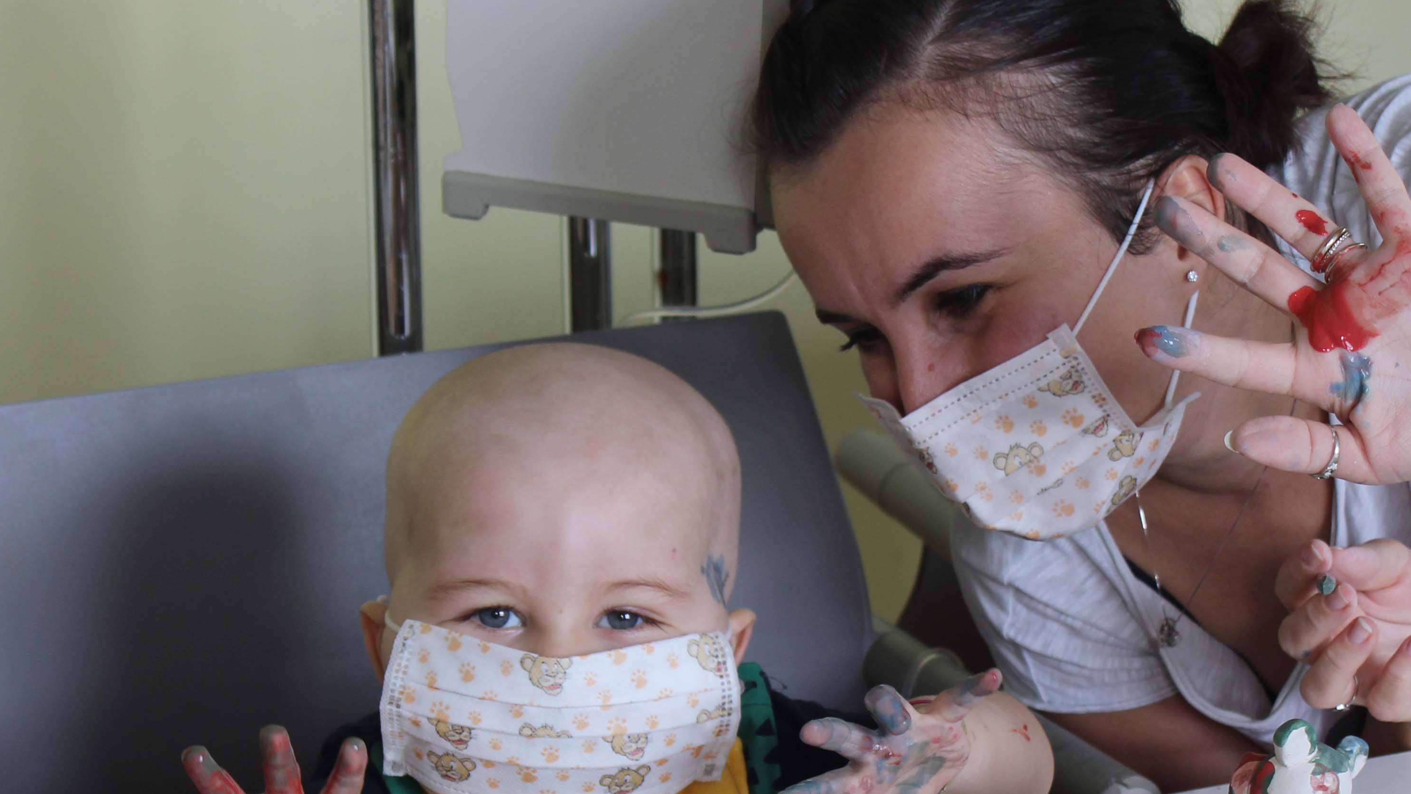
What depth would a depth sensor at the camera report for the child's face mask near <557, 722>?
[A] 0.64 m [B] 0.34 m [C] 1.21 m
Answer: C
